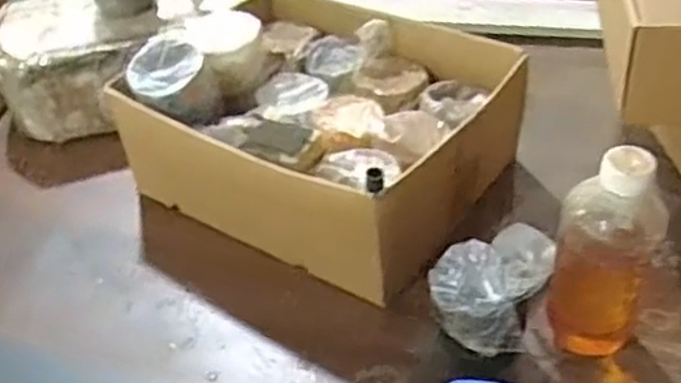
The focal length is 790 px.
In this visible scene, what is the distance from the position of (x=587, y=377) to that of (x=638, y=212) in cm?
15.5

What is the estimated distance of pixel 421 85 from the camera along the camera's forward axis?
2.455 feet

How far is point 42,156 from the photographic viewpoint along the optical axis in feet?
2.772

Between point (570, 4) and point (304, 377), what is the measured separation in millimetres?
551

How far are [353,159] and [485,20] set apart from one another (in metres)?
0.387

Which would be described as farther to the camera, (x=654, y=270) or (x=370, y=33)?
(x=370, y=33)

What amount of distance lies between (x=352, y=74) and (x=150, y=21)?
258mm

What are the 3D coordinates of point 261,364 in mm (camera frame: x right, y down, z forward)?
(-63, 136, 622)

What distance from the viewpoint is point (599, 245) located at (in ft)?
1.712

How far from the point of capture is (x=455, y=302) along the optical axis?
55.1cm

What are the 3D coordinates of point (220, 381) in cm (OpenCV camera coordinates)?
(-9.3, 14.8, 61.5)

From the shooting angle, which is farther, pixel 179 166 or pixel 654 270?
pixel 179 166

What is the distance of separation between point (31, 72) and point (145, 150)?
0.163 m

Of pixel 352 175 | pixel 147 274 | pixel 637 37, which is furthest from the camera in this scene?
pixel 147 274

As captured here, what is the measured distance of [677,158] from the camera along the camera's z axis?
2.445 feet

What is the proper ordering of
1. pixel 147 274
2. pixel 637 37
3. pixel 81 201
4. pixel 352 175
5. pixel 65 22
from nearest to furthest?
pixel 637 37, pixel 352 175, pixel 147 274, pixel 81 201, pixel 65 22

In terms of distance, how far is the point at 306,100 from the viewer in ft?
2.451

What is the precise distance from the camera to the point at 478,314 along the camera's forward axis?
1.791 ft

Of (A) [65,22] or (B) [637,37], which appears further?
(A) [65,22]

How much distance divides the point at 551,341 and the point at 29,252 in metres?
0.483

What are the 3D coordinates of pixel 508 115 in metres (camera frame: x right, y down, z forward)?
(0.150, -0.068, 0.698)

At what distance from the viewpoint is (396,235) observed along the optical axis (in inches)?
24.23

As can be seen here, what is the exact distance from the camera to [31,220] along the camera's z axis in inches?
30.78
